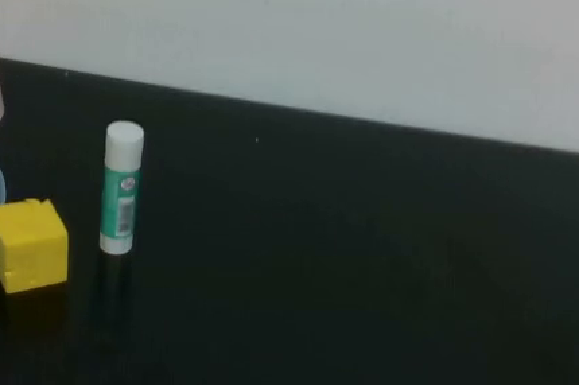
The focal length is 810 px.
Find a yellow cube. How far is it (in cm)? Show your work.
Location: (27, 230)
Edge pixels: (21, 202), (36, 287)
Apparent span = √((36 − 21)² + (287 − 202)²) = 86 px
Real span ≈ 4.1 cm
Distance = focal length × real span ÷ apparent span = 810 × 4.1 ÷ 86 = 38.6 cm
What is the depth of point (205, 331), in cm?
38.3
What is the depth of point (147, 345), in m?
0.370
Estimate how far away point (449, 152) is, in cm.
54.4
